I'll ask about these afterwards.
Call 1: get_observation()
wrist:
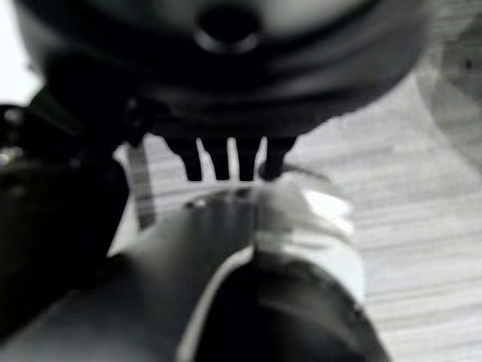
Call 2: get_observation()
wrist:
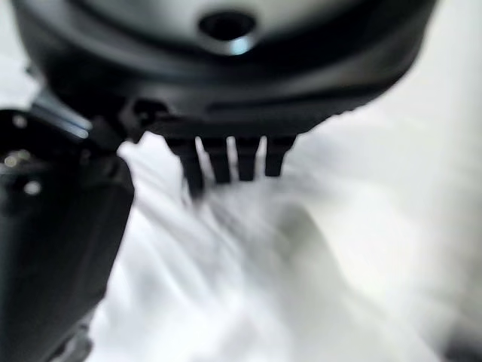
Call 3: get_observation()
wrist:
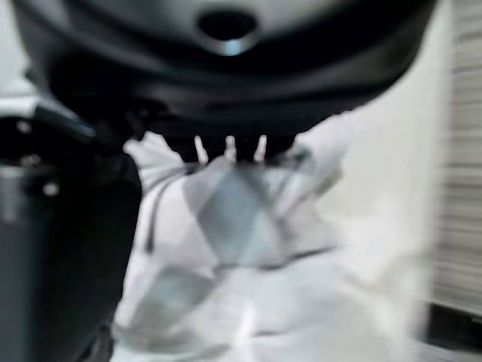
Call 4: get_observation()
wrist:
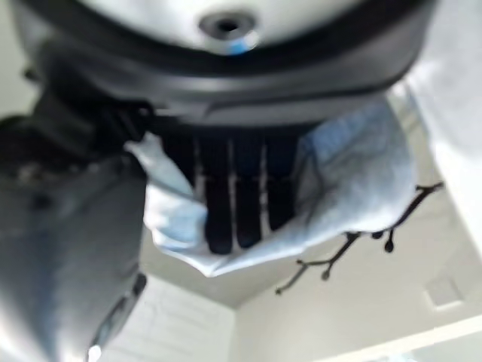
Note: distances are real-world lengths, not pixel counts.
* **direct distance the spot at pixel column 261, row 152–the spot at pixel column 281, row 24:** 0.055 m.
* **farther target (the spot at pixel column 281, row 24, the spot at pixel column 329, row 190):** The spot at pixel column 329, row 190.
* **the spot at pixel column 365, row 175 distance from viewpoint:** 0.091 m.
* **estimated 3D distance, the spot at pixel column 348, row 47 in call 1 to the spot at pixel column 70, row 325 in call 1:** 0.101 m.
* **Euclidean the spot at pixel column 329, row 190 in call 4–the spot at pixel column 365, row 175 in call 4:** 0.015 m.
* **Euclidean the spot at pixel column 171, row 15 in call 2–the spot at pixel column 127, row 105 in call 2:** 0.026 m.
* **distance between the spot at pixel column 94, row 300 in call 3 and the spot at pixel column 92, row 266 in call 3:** 0.014 m.
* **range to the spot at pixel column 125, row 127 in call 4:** 0.064 m.
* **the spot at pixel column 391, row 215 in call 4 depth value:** 0.092 m.
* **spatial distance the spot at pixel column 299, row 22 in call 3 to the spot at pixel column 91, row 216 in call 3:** 0.073 m.
